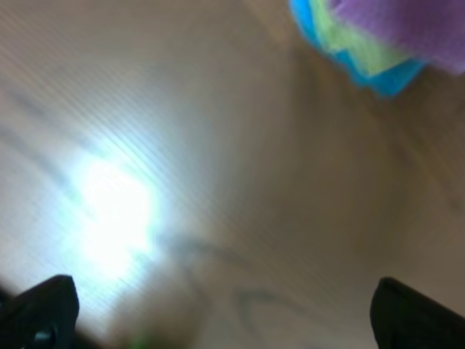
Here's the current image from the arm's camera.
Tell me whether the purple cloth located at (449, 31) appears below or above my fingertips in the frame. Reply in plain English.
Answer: In the frame, the purple cloth located at (449, 31) is above the fingertips.
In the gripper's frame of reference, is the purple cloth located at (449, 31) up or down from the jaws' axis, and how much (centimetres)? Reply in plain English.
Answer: From the hand camera's perspective, the purple cloth located at (449, 31) is offset from the gripper centerline by 6.7 cm up.
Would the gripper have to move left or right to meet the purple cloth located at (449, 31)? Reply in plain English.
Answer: The lateral correction needed for the purple cloth located at (449, 31) is to the right.
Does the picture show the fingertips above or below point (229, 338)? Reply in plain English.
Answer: The fingertips appear above point (229, 338) in the picture.
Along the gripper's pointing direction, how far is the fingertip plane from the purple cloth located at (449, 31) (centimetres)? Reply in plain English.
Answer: The forward offset of the purple cloth located at (449, 31) from the gripper's fingertips along the approach axis is 17.0 cm.
